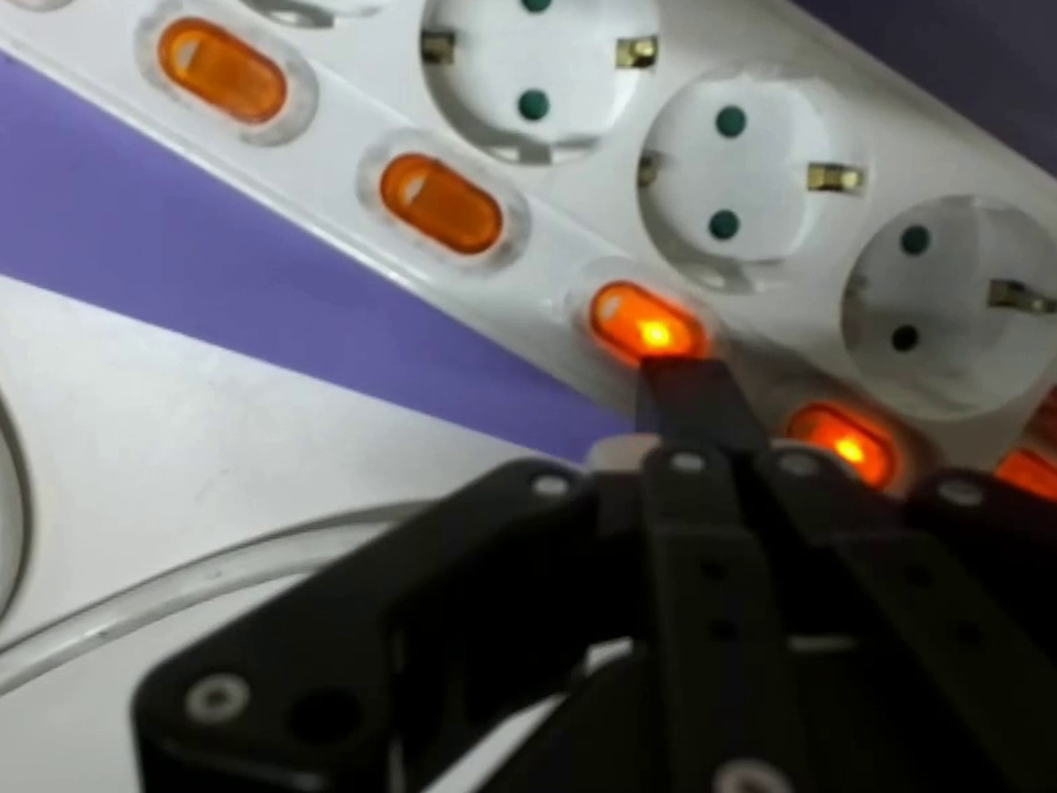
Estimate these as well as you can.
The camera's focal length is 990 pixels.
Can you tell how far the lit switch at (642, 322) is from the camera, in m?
The depth is 0.172 metres.

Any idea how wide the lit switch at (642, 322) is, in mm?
Around 12 millimetres across.

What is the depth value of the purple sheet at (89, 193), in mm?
203 millimetres, roughly.

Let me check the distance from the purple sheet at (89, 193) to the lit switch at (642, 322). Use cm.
Estimated: 11.7 centimetres.

